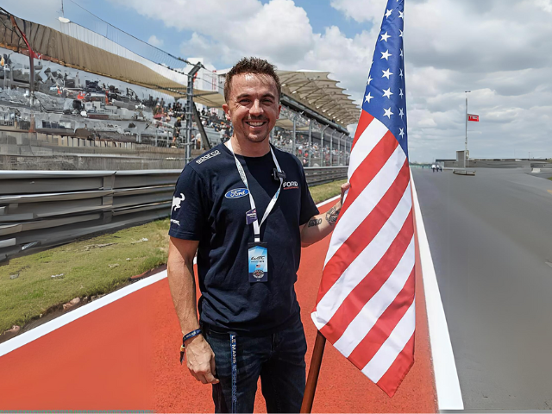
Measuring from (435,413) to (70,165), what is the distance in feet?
21.6

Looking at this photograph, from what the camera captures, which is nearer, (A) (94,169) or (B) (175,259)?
(B) (175,259)

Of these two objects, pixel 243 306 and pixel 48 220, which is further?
pixel 48 220

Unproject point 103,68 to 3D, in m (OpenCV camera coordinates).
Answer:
(-3.35, -2.69, 7.75)

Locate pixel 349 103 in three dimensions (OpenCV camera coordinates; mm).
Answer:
(7603, -10715, 41062)

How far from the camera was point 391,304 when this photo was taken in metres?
2.17

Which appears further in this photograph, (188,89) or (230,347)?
(188,89)

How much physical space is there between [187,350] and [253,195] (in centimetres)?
81

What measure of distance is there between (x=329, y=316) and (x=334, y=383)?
1.30 m

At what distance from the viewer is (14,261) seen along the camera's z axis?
550 cm

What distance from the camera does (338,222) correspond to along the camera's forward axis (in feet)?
7.18

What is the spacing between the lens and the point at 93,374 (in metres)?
3.05

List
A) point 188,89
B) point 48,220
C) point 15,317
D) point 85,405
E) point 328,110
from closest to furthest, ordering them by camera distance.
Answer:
point 85,405, point 15,317, point 48,220, point 188,89, point 328,110

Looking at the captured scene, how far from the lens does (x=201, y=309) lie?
6.68ft

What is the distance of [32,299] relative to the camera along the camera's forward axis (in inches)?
171

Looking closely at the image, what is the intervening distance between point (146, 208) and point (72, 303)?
13.9 feet

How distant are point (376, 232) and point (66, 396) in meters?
2.41

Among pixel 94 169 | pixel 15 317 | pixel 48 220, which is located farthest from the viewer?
pixel 94 169

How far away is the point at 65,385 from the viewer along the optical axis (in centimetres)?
291

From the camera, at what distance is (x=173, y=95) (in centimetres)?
989

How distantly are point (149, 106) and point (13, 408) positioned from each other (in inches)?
294

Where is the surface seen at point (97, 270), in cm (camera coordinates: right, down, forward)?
(-242, 86, 539)

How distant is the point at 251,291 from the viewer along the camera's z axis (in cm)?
189
